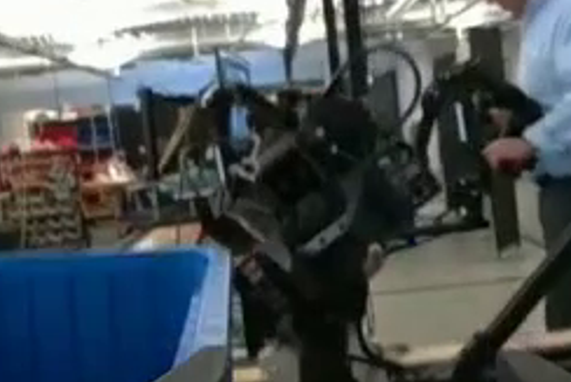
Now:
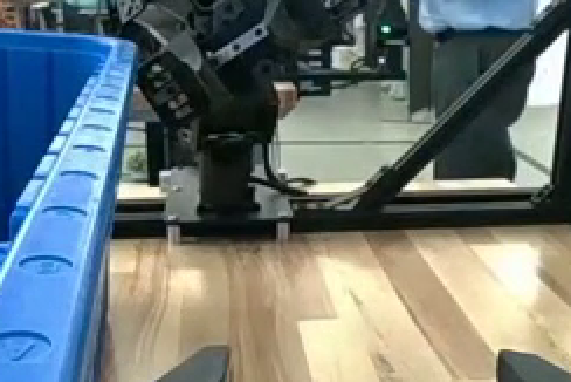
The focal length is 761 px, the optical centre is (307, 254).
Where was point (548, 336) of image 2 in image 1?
out of view
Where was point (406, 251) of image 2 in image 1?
out of view
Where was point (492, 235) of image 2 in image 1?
out of view
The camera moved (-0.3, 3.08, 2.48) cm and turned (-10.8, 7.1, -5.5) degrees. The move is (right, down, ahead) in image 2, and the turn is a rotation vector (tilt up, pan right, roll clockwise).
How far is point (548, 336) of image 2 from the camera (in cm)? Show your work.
Same point in image 1: out of view, so can't triangulate
Depth ≈ 56.5 cm
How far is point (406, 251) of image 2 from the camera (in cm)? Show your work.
Same point in image 1: out of view, so can't triangulate
Depth ≈ 73.1 cm
